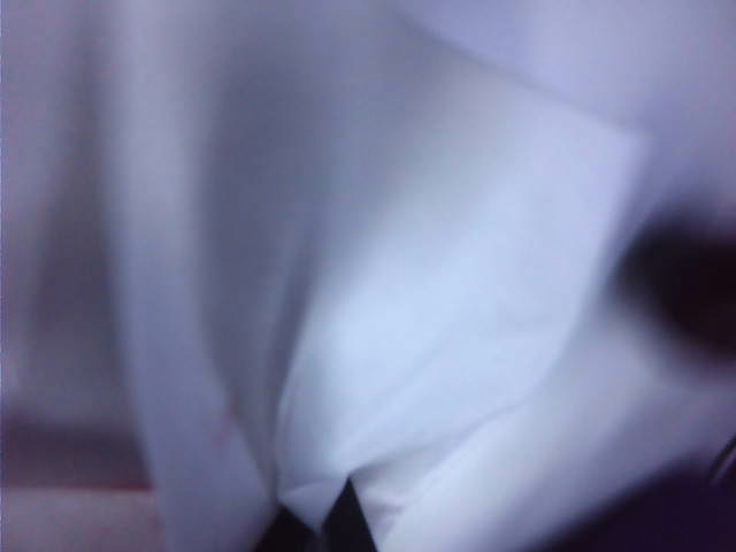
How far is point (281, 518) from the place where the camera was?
0.081m

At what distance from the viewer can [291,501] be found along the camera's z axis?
85 mm
